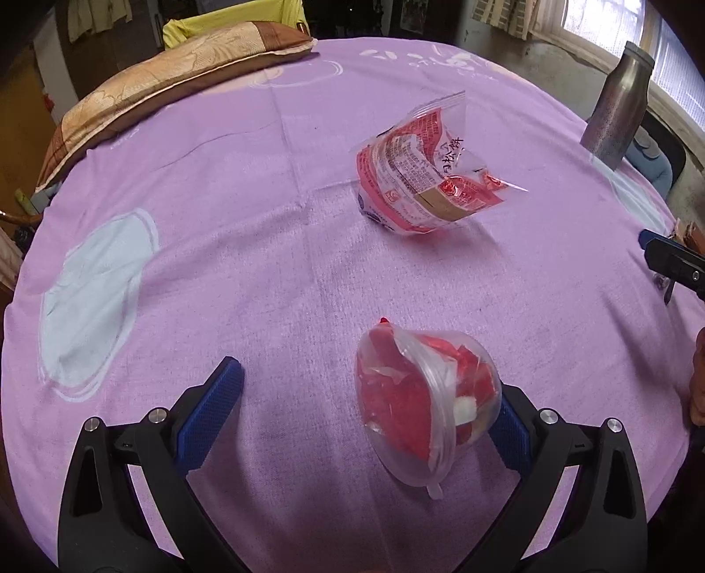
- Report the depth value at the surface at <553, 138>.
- About 24 centimeters
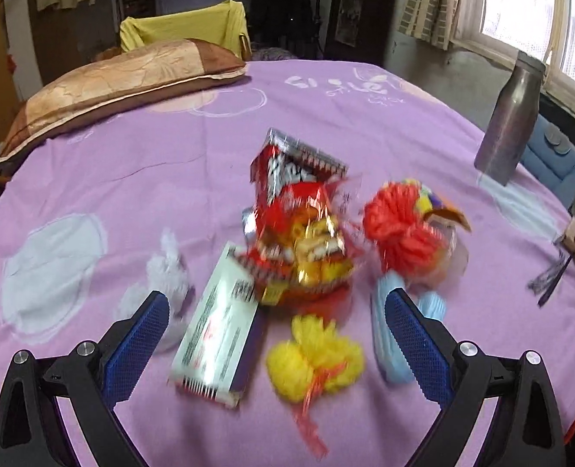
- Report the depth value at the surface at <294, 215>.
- About 16 centimeters
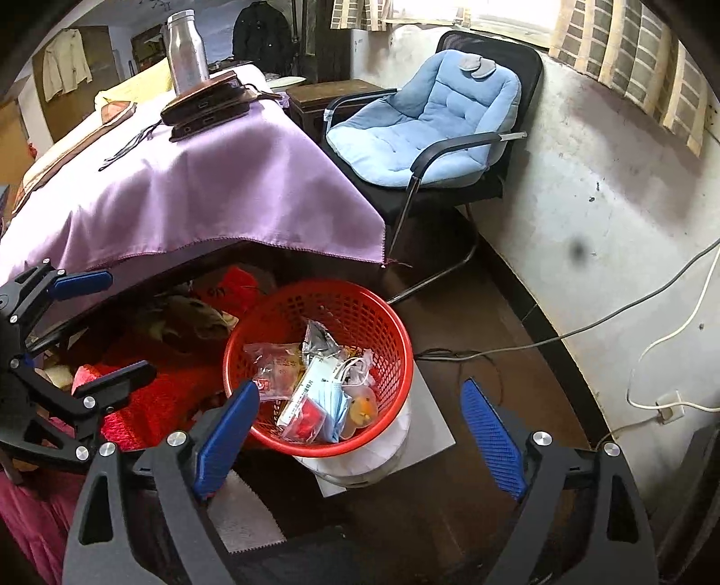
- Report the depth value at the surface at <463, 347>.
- About 91 centimeters
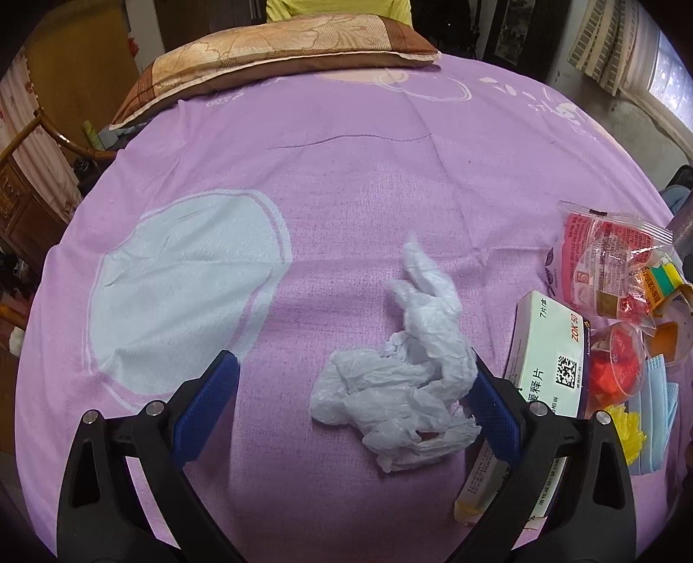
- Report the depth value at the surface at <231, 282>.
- About 13 centimeters
